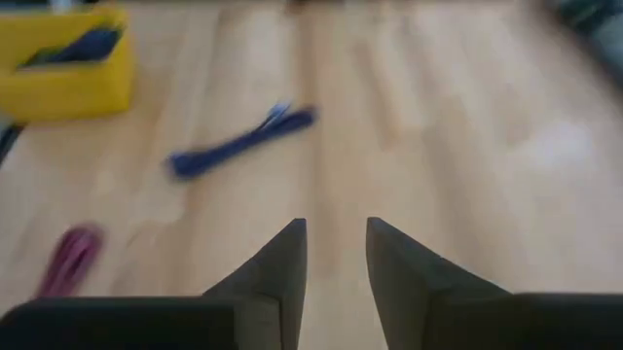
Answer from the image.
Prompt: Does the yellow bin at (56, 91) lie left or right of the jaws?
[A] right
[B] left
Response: B

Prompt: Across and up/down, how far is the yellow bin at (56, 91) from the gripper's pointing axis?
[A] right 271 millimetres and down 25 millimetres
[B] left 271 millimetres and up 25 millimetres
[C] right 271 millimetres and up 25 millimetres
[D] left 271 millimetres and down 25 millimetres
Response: B

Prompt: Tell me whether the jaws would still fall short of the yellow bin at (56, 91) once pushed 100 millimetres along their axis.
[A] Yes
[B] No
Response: A

